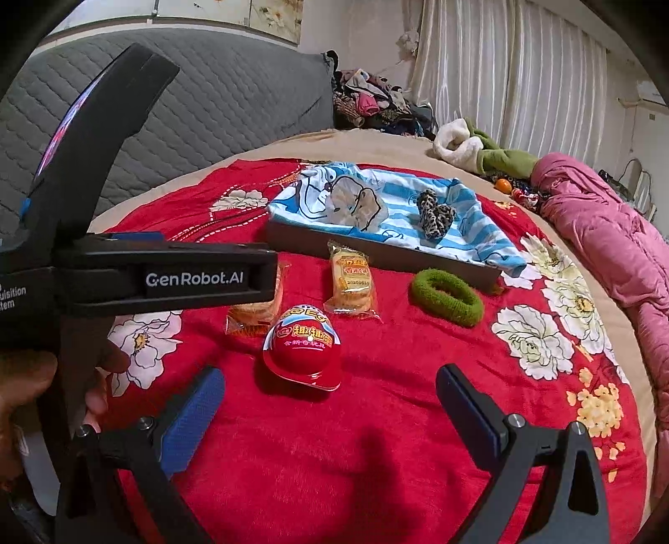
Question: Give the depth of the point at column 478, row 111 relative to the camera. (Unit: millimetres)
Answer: 1680 mm

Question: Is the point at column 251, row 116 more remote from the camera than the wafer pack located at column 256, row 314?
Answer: Yes

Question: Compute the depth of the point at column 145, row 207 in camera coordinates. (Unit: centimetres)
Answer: 35.1 cm

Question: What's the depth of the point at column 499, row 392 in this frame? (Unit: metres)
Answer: 0.170 m

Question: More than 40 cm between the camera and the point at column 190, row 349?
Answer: No

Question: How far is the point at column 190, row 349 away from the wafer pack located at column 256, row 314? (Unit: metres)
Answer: 0.067 m

